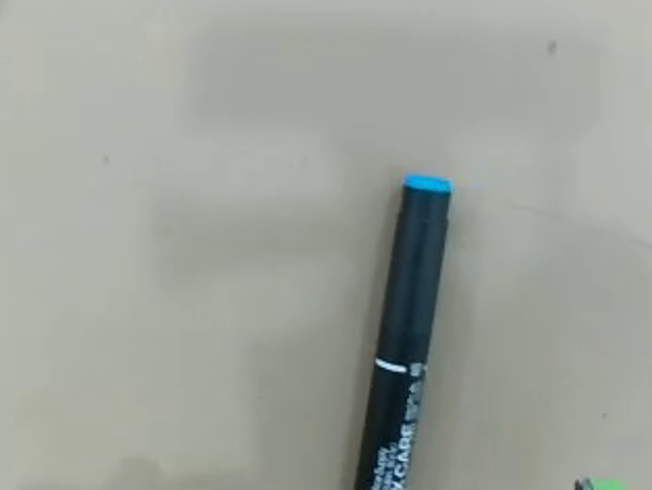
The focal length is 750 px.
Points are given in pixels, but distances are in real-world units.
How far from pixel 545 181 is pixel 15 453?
0.410 ft

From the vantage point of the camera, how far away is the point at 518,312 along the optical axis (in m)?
0.148

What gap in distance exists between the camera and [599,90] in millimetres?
142

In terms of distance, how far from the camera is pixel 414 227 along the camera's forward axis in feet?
0.450

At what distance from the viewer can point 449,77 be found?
142mm

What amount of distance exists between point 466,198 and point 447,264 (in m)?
0.013

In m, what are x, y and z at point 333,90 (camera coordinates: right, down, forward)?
(0.001, -0.030, 0.142)

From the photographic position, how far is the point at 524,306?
0.484ft

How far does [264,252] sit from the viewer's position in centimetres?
14.6

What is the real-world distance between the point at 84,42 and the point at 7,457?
0.293 feet

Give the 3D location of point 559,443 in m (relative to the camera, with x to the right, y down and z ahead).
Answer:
(0.050, 0.041, 0.151)

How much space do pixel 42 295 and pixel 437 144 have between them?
0.084m

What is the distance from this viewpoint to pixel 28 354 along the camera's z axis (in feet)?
0.486

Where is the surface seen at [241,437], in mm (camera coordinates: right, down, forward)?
(-17, 39, 151)

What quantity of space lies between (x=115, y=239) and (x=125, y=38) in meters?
0.040

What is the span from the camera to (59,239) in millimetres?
145

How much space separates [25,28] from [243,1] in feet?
0.145

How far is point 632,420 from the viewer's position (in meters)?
0.151
